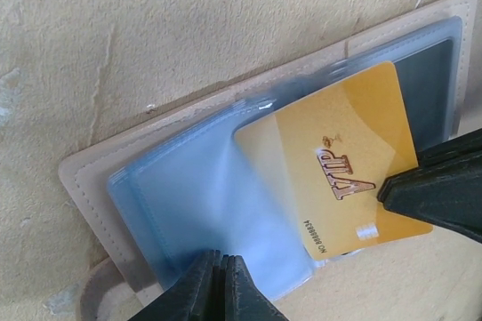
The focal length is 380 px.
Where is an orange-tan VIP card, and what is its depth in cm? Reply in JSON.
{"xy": [325, 148], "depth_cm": 13.7}
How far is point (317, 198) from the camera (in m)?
0.152
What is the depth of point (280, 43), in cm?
12.5
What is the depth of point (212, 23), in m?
0.113
